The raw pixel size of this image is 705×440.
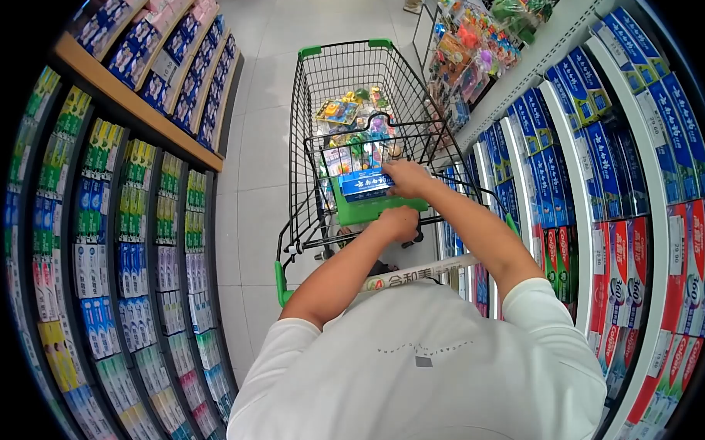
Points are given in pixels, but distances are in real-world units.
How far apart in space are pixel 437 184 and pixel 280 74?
5.940 ft

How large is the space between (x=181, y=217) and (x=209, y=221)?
250mm

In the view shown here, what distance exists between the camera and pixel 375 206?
67.2 centimetres

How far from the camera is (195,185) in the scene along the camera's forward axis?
1.176m

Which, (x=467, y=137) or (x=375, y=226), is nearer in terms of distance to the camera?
(x=375, y=226)

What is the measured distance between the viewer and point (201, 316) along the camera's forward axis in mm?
1111

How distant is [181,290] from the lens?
101.5 cm

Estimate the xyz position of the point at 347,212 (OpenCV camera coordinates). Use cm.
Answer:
(-1.3, -2.0, 65.3)

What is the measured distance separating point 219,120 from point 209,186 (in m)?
0.460

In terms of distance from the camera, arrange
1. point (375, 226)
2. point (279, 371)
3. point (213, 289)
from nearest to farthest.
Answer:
1. point (279, 371)
2. point (375, 226)
3. point (213, 289)

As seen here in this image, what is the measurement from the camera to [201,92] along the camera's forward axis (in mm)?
1053

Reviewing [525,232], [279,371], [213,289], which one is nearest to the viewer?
[279,371]

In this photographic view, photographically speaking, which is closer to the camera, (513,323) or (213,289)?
(513,323)

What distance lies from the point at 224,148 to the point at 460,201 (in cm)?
157.6

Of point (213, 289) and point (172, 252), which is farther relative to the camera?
point (213, 289)

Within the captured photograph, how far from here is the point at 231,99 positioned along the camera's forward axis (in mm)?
1461

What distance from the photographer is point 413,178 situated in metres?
0.460

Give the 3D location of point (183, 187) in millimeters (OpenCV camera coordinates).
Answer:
(-959, -193, 1079)

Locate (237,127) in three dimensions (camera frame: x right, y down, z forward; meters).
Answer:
(-0.845, -0.682, 1.483)

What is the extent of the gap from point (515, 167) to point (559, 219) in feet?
0.758

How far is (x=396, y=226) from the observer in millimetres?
433

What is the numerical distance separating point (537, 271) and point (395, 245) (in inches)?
41.64

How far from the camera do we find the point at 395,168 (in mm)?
497
